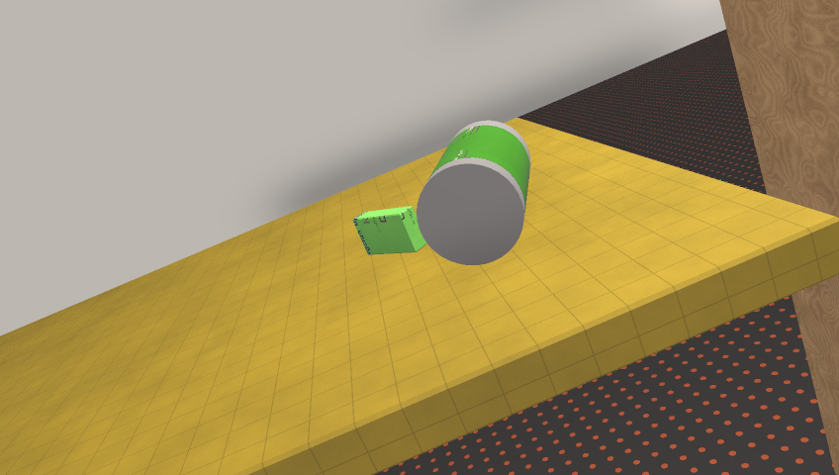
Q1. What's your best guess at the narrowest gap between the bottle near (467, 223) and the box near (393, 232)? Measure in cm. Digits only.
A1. 2.3

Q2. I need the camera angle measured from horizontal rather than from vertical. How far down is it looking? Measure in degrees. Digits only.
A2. 17

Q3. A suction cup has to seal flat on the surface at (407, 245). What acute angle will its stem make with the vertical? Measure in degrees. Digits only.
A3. 89

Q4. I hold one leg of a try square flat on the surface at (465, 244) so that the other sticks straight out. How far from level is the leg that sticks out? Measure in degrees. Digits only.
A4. 0

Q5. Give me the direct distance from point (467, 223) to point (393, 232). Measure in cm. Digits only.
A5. 10.5

